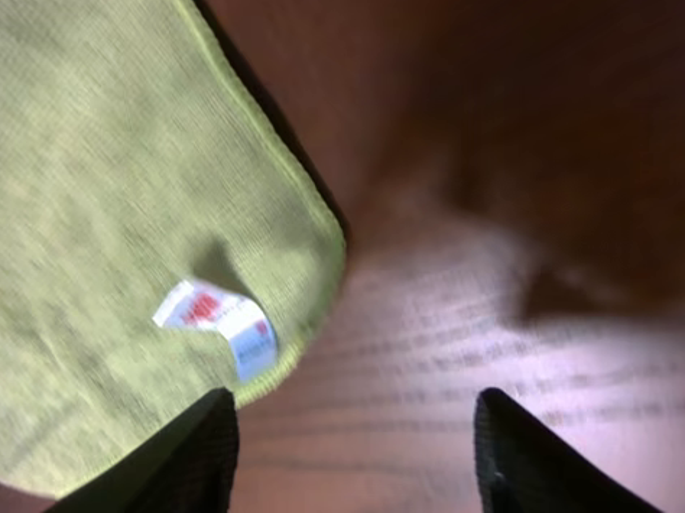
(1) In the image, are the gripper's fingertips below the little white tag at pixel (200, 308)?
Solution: Yes.
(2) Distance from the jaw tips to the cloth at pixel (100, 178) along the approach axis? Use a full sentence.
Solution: The approach depth from the fingertips to the cloth at pixel (100, 178) is about 6.9cm.
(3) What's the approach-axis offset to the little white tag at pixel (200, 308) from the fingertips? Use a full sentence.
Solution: The little white tag at pixel (200, 308) lies ahead of the gripper tips, along the gripper axis, by 5.4cm.
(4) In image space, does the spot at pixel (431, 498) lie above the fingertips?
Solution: No.
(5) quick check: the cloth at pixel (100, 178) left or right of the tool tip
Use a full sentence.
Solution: For alignment with the cloth at pixel (100, 178), the direction of travel is left.
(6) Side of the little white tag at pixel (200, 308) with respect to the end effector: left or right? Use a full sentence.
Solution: Aligning the TCP with the little white tag at pixel (200, 308) requires a shift to the left.
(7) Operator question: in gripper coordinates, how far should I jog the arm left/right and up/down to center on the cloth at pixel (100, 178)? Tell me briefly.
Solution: Go 7.9cm left and 3.1cm up.
